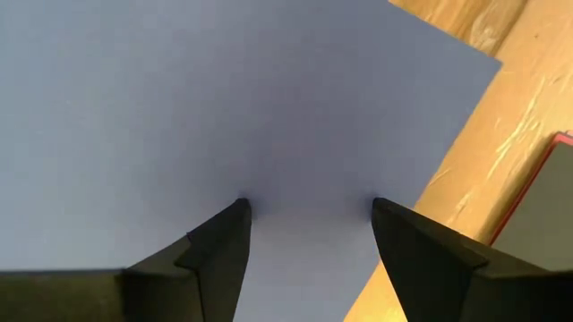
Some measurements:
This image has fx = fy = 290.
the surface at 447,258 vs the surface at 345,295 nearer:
The surface at 447,258.
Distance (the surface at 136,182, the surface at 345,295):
9 cm.
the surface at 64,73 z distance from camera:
9 cm.
